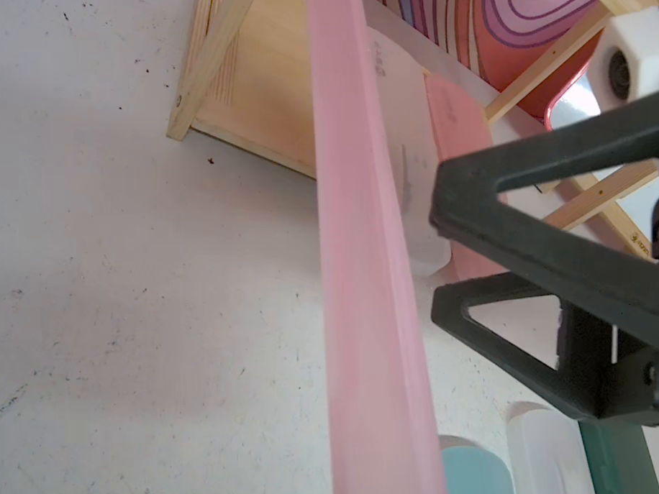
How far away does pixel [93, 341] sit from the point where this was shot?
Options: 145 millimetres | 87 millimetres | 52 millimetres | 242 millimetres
242 millimetres
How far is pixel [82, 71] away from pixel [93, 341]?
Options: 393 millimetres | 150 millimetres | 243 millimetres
150 millimetres
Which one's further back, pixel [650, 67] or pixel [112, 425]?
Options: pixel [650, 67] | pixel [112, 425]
pixel [112, 425]
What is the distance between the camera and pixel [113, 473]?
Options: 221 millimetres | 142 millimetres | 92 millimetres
221 millimetres
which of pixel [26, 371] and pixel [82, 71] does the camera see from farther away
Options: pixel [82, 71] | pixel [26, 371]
pixel [82, 71]
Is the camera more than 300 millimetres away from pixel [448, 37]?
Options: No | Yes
Yes
